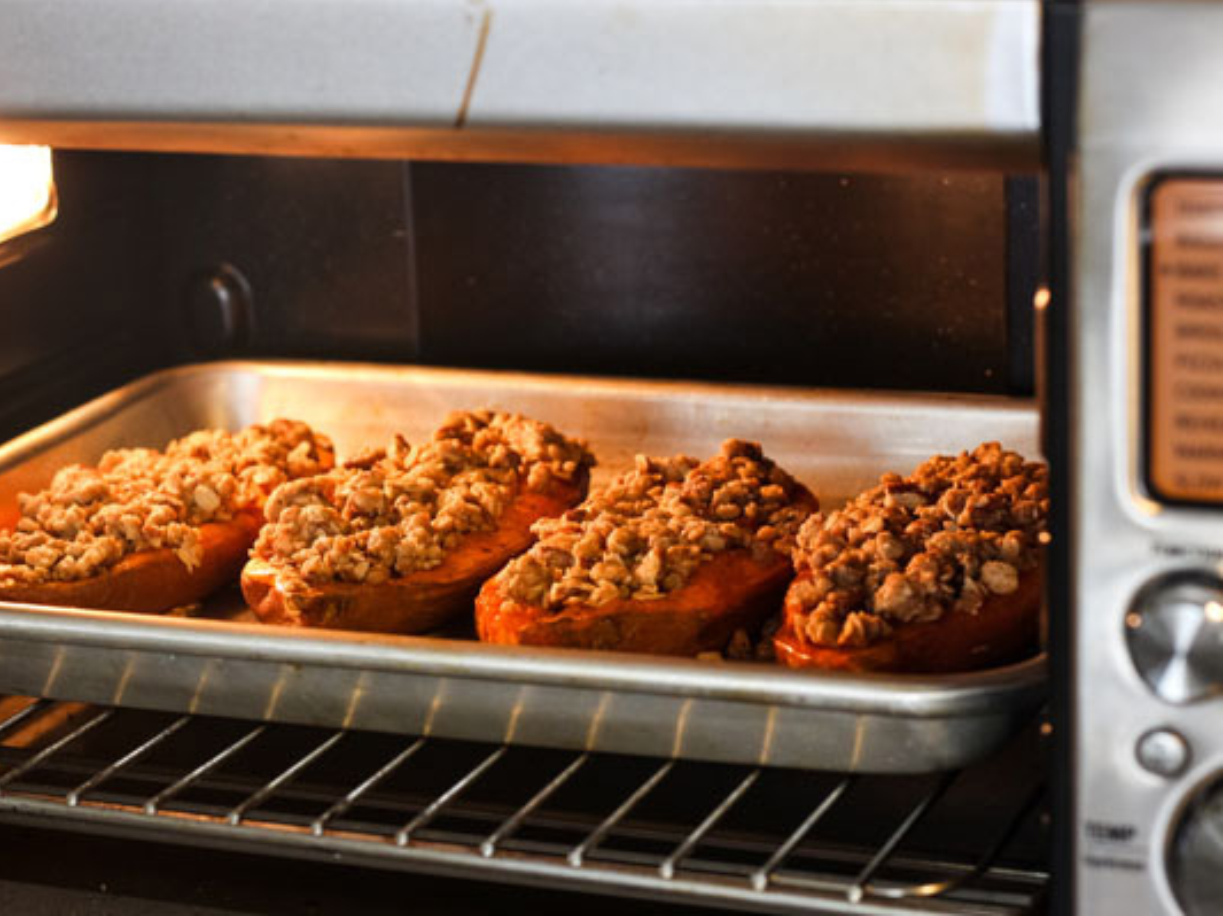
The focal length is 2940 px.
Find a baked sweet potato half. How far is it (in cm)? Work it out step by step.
Location: (411, 526)
Edge pixels: (246, 600), (581, 448)
Apparent size = sqrt((581 - 246)^2 + (600 - 448)^2) = 368 px
Actual size: about 10.9 cm
Depth = focal length * actual size / apparent size = 2940 * 10.9 / 368 = 87.1 cm
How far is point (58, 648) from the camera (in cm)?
78.7
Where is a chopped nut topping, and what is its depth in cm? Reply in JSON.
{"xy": [150, 501], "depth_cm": 90.6}
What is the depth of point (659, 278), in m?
0.95
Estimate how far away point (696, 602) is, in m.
0.81
